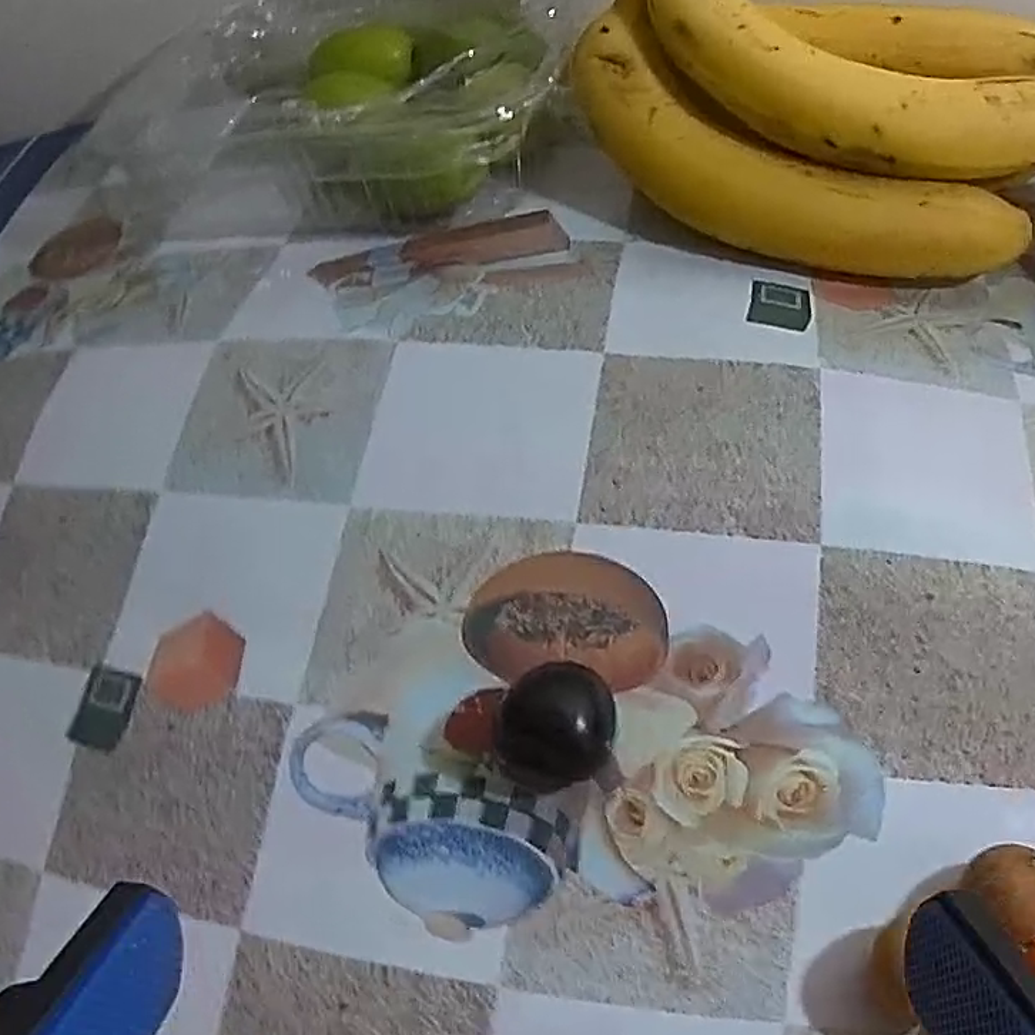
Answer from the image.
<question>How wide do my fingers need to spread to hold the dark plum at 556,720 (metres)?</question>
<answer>Roughly 0.028 metres.</answer>
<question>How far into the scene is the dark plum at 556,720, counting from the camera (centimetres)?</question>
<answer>Roughly 19.5 centimetres.</answer>
